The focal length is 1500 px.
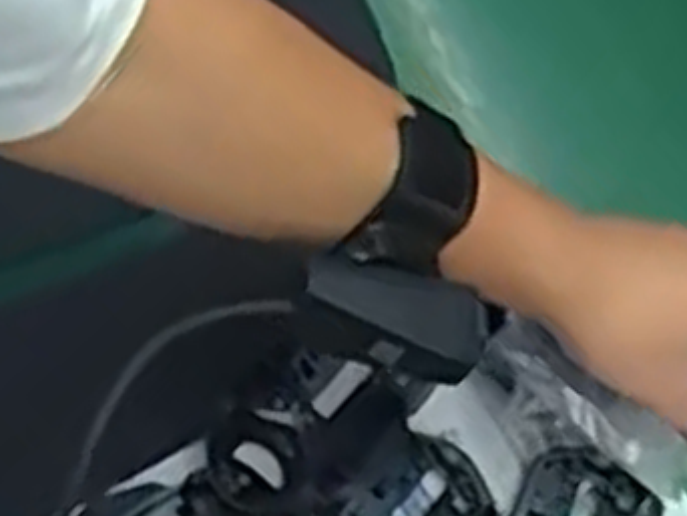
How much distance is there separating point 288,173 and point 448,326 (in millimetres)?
77

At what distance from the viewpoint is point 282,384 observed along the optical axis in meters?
0.653

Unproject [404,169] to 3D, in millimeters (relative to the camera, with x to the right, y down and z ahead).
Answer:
(21, -31, 524)

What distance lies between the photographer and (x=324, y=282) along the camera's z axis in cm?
50.3

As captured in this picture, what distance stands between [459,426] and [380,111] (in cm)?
19.2

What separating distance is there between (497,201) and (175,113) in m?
0.130

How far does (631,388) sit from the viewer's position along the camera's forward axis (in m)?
0.605

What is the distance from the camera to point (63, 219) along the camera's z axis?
2.356ft

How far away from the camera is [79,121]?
47.7cm

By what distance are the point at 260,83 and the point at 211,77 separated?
0.017 meters

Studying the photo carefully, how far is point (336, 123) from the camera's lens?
1.659ft

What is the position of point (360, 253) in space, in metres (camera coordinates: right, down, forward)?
(0.006, -0.001, 0.524)

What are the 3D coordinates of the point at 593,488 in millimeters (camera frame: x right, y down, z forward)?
(109, 101, 644)

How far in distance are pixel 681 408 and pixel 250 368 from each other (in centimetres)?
18.3

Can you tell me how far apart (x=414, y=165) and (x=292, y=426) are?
7.14 inches

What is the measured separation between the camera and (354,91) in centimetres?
52.0

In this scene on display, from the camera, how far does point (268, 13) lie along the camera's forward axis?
0.494 metres

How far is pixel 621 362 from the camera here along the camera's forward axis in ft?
1.946
